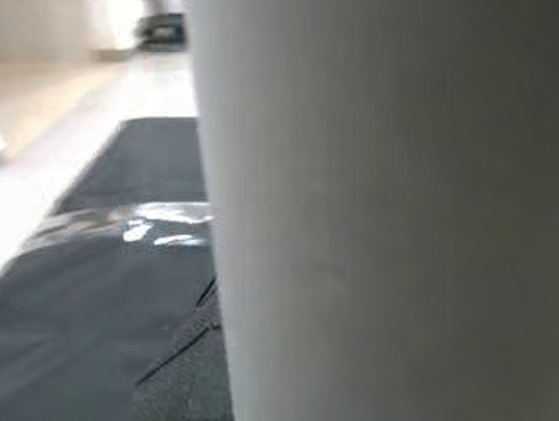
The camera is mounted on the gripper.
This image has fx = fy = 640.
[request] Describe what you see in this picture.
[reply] A large, plain grey surface fills the right side up close, with a dark grey sheet-like area crossed by a shiny strip on the left and a bright, blurry background beyond it.
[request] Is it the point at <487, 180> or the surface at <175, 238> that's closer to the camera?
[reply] The point at <487, 180>.
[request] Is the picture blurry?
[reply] Yes, the picture is blurry.
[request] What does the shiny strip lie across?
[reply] The shiny strip lies across the dark grey sheet-like surface on the left.
